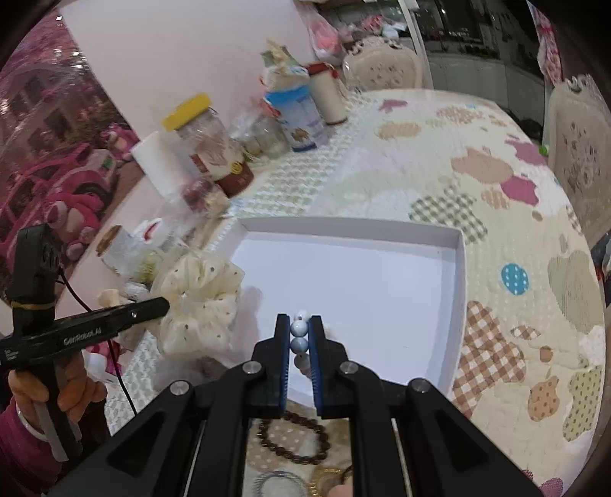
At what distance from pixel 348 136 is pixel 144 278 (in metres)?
0.557

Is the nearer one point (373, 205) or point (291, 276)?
point (291, 276)

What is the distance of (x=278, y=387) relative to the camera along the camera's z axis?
0.226 feet

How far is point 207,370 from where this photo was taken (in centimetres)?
24.8

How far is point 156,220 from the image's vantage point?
368mm

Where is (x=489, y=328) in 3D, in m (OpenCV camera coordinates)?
(0.191, 0.066, 0.162)

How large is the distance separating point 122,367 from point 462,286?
1.790ft

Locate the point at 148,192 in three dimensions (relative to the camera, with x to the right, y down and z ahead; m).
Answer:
(-0.353, -0.168, 0.468)

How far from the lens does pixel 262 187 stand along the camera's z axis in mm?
492

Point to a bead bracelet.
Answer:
(299,337)

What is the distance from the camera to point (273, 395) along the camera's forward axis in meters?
0.065

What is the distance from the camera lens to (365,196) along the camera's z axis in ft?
1.130

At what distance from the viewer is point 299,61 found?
89.6 centimetres

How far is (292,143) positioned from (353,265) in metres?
0.395

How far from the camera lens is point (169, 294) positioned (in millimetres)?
210

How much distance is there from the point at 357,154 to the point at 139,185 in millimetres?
498

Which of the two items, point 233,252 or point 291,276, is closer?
point 291,276

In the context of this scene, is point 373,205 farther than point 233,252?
No
